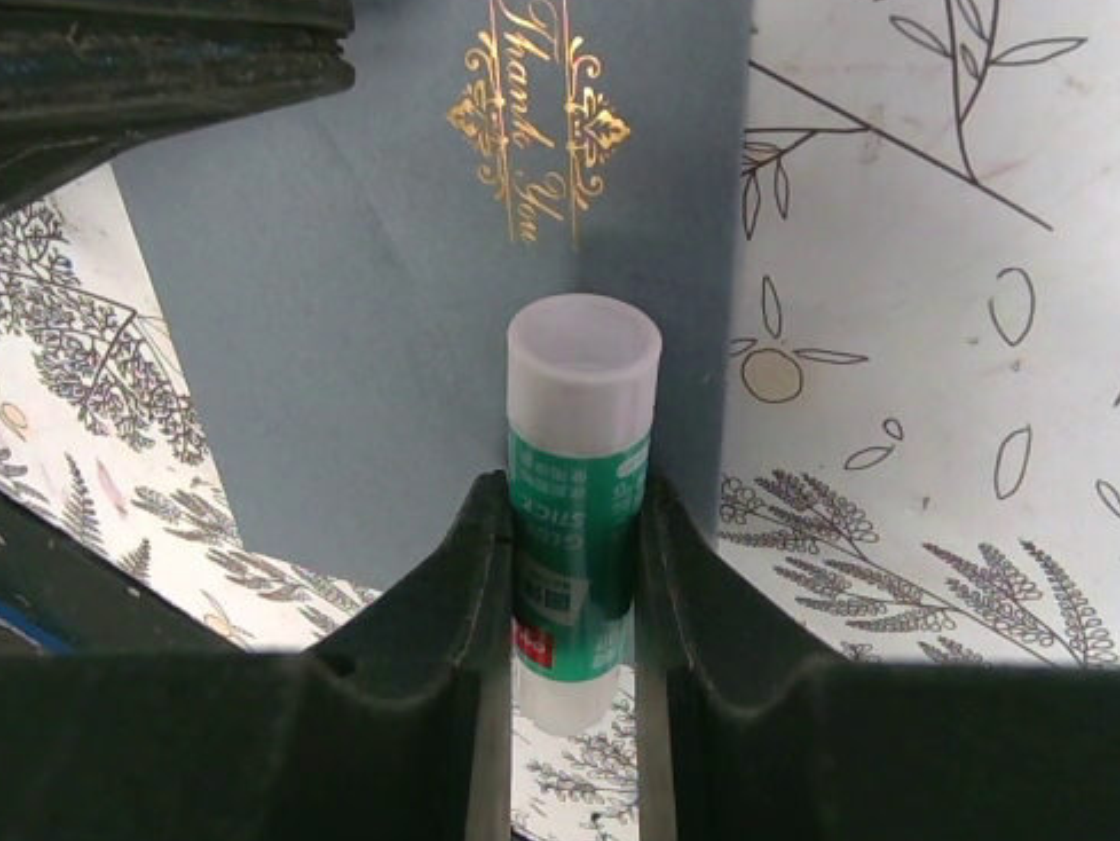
[request] For the log: distance between the dark envelope @ (534, 138) and the glue stick @ (580, 351)? Answer in cm.
[reply] 3.2 cm.
[request] 3 cm wide hole, the glue stick @ (580, 351) pass or not
True or false?
[reply] True.
[request] Compute the depth of the dark envelope @ (534, 138) in camera coordinates. Answer in cm.
[reply] 12.1 cm.
[request] Give the depth of the glue stick @ (580, 351) relative to the camera. Answer in cm.
[reply] 11.0 cm.
